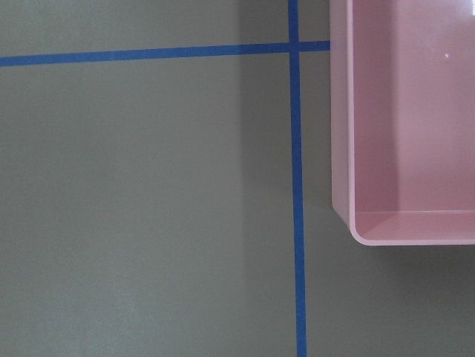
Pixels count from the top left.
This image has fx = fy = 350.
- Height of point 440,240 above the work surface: 100 mm.
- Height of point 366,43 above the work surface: 0 mm.
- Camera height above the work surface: 354 mm.
